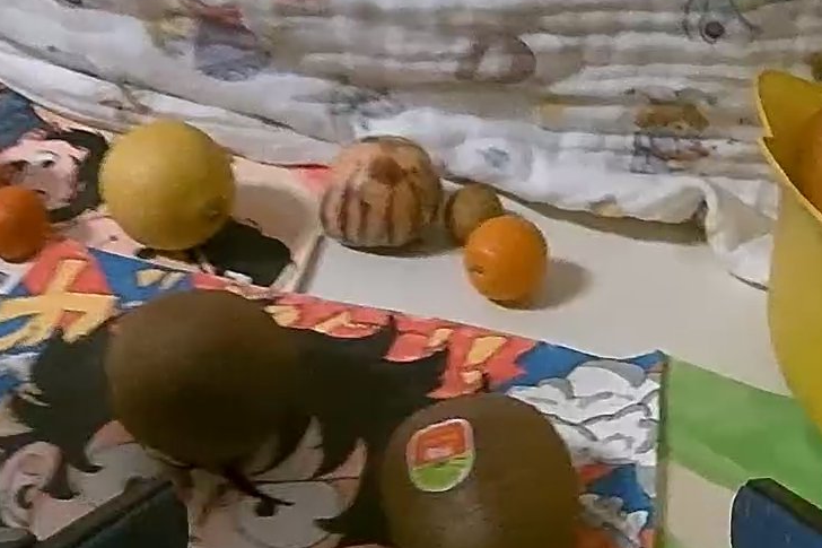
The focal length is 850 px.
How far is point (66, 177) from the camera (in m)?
0.393
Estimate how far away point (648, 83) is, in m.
0.366
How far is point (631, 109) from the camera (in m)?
0.378
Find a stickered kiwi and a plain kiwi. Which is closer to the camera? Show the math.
Stickered kiwi: at (475, 505), depth ≈ 21.3 cm
Plain kiwi: at (202, 375), depth ≈ 24.5 cm
Comparison: 21.3 < 24.5
Answer: stickered kiwi
